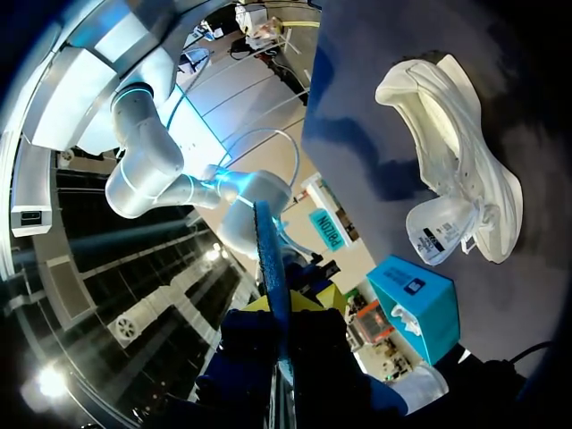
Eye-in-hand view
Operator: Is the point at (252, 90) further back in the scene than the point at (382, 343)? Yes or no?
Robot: no
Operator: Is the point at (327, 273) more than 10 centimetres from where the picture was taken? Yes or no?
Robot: yes
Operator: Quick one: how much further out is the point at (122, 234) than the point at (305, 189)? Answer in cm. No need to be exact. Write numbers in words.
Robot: one hundred forty-eight centimetres
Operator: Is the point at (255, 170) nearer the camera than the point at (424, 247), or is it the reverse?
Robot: the point at (424, 247)
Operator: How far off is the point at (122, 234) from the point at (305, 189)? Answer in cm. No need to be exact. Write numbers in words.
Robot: four hundred sixty-seven centimetres
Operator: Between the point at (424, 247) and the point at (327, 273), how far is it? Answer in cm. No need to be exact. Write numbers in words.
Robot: twelve centimetres
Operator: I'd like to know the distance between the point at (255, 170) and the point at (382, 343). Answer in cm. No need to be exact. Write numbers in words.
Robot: six hundred thirty centimetres
